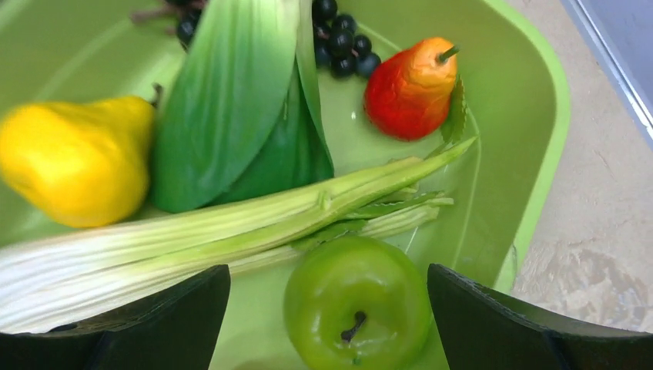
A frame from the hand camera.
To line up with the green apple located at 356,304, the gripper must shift right.
